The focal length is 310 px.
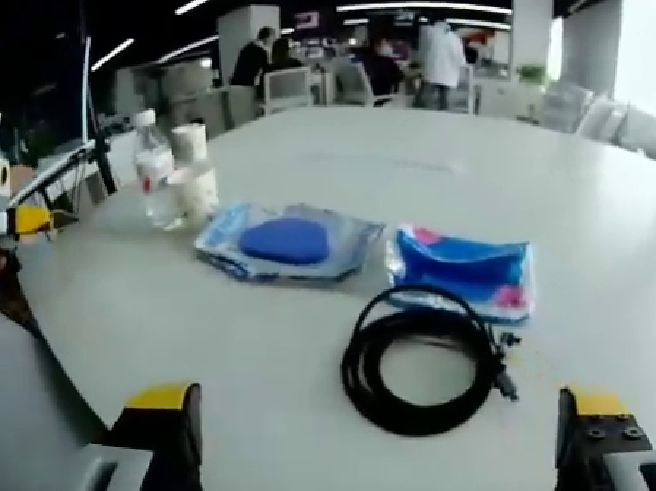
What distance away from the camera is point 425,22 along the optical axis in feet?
8.45

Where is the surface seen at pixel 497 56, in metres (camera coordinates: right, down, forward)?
(2.794, -3.363, 4.051)

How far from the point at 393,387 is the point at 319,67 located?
141.99 inches

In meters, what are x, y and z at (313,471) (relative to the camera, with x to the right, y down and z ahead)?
(-0.014, 0.136, 0.151)

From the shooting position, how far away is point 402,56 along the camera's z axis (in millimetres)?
2619

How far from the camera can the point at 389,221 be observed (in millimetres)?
375

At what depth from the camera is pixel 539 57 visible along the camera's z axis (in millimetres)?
3596

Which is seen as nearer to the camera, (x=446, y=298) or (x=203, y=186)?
(x=446, y=298)

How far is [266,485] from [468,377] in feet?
0.51

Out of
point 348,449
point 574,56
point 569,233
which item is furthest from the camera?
point 574,56

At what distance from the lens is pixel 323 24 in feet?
9.50

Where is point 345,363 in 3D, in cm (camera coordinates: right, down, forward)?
(1.1, 8.5, 21.4)

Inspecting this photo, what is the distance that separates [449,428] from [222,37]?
583.2cm

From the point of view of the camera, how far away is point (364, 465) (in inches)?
5.94

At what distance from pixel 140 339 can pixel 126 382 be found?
0.164ft

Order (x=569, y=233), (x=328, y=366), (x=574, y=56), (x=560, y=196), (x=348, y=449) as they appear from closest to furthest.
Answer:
(x=348, y=449) < (x=328, y=366) < (x=569, y=233) < (x=560, y=196) < (x=574, y=56)

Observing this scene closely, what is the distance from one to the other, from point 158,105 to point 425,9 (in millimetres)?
4763

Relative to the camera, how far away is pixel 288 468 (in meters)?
0.15

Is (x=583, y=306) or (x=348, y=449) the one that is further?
(x=583, y=306)

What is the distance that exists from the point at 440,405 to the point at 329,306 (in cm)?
13.0

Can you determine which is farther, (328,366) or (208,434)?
(328,366)

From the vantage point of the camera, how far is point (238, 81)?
318.6cm

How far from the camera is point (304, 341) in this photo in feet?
0.78
